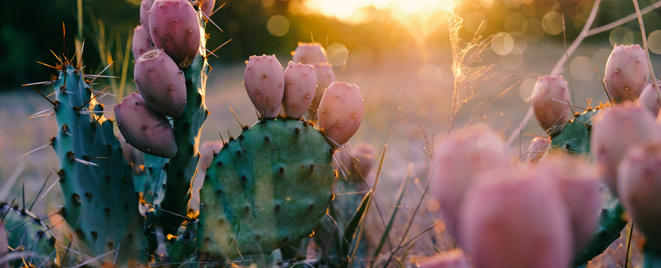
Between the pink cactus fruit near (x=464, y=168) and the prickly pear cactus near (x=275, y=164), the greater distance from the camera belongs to the prickly pear cactus.
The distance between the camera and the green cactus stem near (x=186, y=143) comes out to 456 millimeters.
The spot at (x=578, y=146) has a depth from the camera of 460 millimeters.
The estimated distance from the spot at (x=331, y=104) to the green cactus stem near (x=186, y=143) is 153 millimeters.
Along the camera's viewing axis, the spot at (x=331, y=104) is 423 millimeters out.
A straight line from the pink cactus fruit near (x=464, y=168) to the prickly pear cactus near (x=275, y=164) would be 241 millimeters long.
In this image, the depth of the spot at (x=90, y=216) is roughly 418 millimeters.
